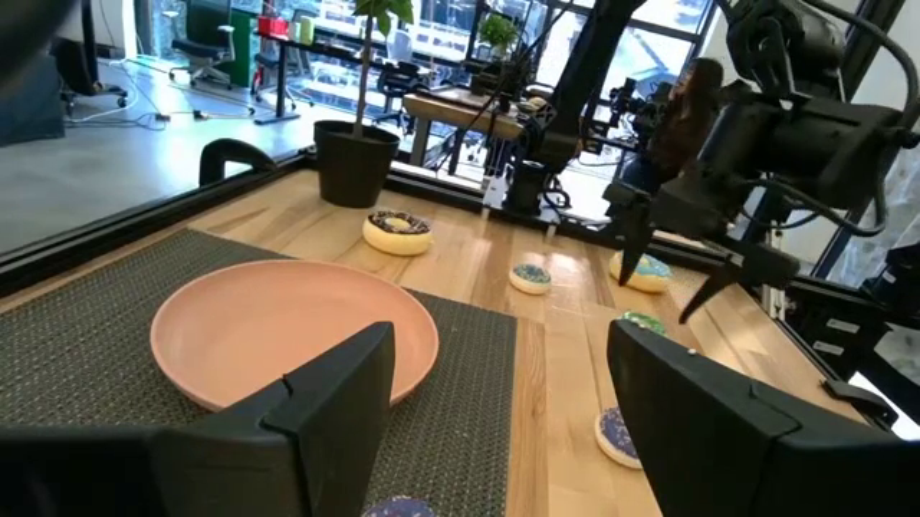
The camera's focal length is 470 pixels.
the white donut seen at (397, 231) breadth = 8 centimeters.
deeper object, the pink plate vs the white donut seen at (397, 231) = The white donut.
